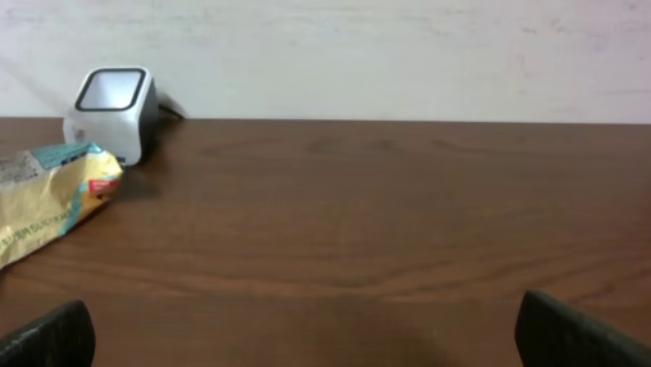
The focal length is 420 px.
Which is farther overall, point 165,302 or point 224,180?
point 224,180

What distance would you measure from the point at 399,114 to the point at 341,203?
23.3cm

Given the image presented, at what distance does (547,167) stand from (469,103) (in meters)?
0.15

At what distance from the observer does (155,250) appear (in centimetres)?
35.5

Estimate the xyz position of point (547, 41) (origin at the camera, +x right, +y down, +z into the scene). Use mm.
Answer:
(288, -184, 558)

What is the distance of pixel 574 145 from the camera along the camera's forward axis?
1.822ft

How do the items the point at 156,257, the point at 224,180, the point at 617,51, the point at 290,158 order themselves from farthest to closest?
the point at 617,51 > the point at 290,158 > the point at 224,180 > the point at 156,257

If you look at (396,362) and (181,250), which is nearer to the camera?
(396,362)

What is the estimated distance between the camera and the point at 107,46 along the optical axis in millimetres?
546

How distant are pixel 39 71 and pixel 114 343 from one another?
473mm

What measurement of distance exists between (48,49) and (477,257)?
0.60 meters

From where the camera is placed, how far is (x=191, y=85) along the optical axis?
22.72 inches

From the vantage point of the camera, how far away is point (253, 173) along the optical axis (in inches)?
18.50

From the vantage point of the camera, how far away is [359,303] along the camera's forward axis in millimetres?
312

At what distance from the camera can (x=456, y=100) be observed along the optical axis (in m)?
0.60

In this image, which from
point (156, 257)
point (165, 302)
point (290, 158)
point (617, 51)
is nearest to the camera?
point (165, 302)

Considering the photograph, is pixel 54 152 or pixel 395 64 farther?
pixel 395 64

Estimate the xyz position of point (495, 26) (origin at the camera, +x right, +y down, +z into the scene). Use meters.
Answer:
(0.217, -0.201, 0.546)

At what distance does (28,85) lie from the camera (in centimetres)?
57.0

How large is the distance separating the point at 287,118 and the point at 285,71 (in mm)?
70

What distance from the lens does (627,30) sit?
553mm

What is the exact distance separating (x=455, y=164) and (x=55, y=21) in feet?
1.80

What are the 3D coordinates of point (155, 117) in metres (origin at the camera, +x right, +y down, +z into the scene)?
(-0.224, -0.087, 0.533)
